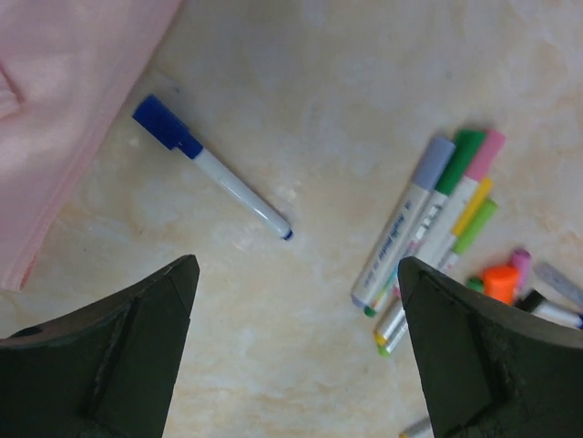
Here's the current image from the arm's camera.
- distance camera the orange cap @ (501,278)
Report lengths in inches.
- About 10.3 inches
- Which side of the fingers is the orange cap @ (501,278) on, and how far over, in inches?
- Right by 5.9 inches
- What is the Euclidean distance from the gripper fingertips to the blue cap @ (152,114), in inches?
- About 3.7 inches
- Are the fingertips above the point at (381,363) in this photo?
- Yes
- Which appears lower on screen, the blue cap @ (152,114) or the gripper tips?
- The gripper tips
